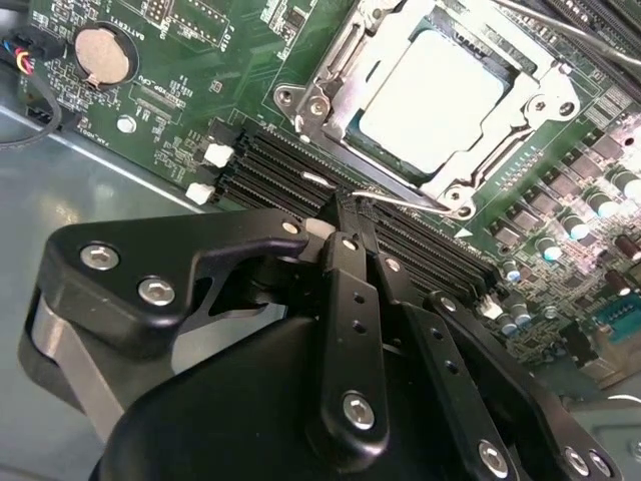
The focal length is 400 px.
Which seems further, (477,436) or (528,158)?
(528,158)

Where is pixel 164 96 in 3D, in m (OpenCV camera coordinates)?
(-0.062, -0.058, 0.160)

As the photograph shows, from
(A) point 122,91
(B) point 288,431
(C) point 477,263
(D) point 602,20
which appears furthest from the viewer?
(C) point 477,263

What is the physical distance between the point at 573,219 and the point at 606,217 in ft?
0.040

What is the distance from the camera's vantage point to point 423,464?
0.217ft

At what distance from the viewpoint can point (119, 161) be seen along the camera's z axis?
0.176 meters

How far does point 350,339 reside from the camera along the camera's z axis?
0.078m

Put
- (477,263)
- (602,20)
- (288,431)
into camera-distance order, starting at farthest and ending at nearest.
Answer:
1. (477,263)
2. (602,20)
3. (288,431)

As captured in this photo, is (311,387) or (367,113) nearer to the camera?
(311,387)

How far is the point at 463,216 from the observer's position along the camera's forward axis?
182 millimetres

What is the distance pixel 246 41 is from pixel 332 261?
0.094 m

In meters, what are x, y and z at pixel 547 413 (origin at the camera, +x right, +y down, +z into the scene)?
(0.051, 0.039, 0.087)

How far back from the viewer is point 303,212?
0.184 meters

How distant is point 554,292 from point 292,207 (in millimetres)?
143

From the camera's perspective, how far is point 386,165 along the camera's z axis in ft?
0.549

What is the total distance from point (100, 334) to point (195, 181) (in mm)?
107

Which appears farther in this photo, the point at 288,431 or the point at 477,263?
the point at 477,263

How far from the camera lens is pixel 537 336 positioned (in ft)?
0.739

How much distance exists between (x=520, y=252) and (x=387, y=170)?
0.081 meters

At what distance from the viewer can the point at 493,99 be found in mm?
145

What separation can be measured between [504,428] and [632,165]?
0.136 meters

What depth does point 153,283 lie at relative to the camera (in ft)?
0.233

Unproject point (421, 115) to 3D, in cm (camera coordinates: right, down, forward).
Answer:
(3.9, -4.7, 15.0)
